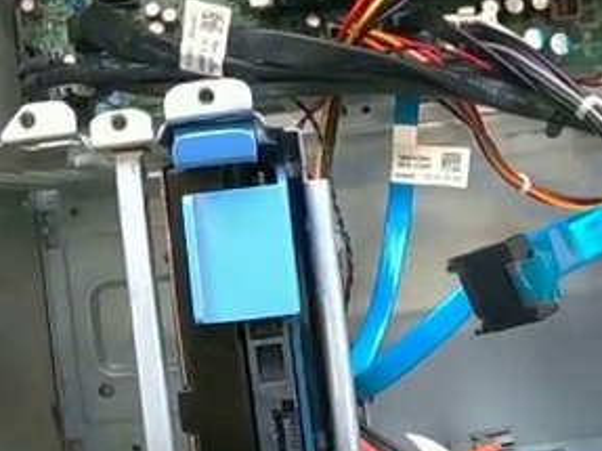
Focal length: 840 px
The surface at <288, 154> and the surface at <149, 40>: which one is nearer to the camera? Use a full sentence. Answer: Comparing the surface at <288, 154> with the surface at <149, 40>, the nearer to the camera is the surface at <288, 154>.
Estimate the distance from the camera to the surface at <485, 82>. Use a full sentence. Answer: The camera sees the surface at <485, 82> at a depth of 9.8 in.
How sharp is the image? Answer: Somewhat soft and blurry
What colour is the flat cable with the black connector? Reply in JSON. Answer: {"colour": "blue"}
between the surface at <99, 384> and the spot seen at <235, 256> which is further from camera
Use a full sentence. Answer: Between the surface at <99, 384> and the spot seen at <235, 256>, the more distant from the lens is the surface at <99, 384>.
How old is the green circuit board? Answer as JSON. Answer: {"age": null, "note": "can't tell from the photo"}
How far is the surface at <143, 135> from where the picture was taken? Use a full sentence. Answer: The estimated depth of the surface at <143, 135> from the camera is 6.4 in.
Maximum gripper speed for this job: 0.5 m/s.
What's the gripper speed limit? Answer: The gripper speed limit is 0.5 m/s.
